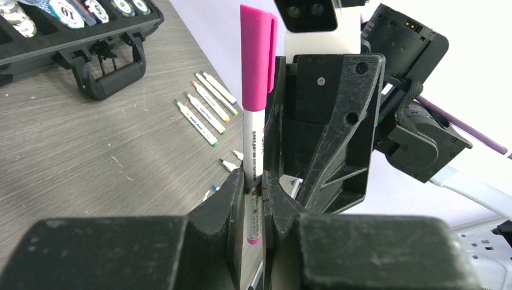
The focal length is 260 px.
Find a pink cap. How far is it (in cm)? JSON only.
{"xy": [258, 21], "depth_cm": 9.6}
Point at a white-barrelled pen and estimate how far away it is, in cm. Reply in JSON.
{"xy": [201, 78], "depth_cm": 57.3}
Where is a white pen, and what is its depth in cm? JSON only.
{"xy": [187, 113], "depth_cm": 47.6}
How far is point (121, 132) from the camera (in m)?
0.355
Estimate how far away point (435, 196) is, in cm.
62.2
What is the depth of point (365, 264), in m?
0.031
